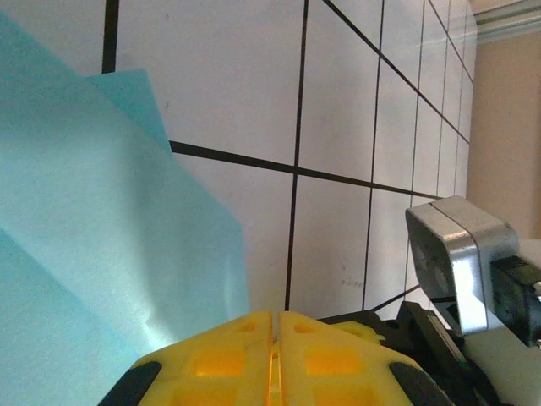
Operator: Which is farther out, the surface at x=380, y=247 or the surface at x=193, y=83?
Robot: the surface at x=380, y=247
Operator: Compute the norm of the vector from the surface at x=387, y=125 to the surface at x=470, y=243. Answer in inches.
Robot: about 7.2 in
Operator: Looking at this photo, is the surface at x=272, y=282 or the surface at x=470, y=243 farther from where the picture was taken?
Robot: the surface at x=272, y=282
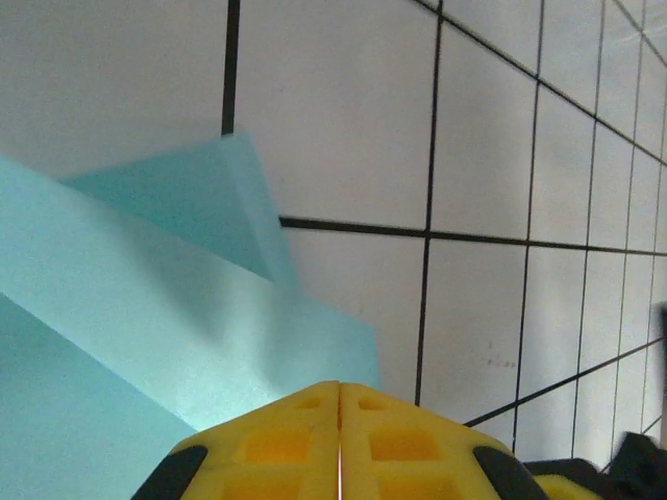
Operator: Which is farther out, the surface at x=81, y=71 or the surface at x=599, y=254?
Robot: the surface at x=599, y=254
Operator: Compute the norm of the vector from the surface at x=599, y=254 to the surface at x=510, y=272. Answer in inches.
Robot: about 5.9 in
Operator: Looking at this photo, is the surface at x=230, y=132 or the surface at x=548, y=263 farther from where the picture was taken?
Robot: the surface at x=548, y=263
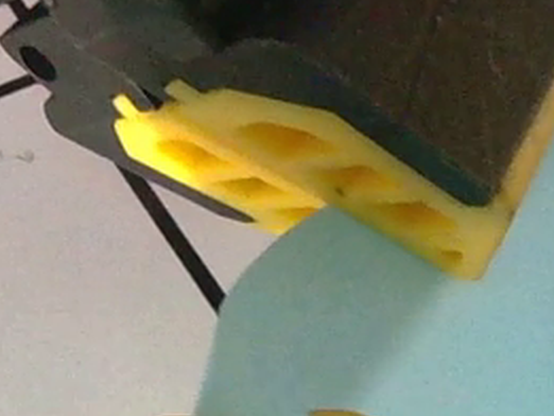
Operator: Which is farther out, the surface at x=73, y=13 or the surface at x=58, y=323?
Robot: the surface at x=58, y=323
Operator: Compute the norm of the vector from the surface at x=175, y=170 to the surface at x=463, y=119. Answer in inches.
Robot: about 1.7 in
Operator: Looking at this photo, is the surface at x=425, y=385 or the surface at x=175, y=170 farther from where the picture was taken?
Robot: the surface at x=425, y=385
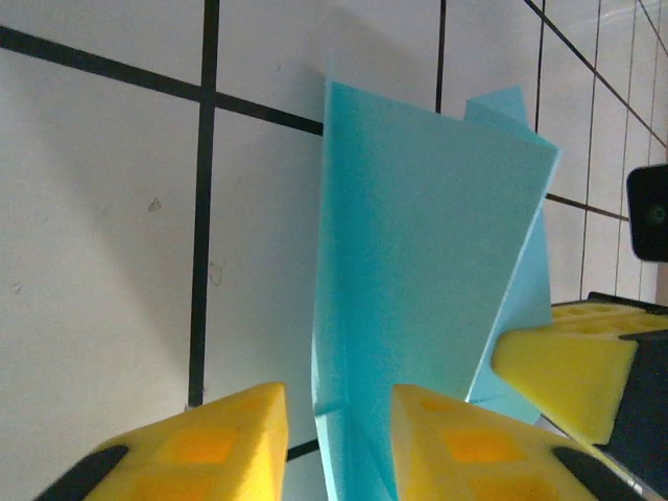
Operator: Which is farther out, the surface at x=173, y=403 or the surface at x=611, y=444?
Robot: the surface at x=611, y=444
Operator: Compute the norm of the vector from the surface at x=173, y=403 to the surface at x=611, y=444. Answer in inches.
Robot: about 4.9 in
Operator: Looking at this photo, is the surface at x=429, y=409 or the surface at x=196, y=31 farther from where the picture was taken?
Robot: the surface at x=196, y=31
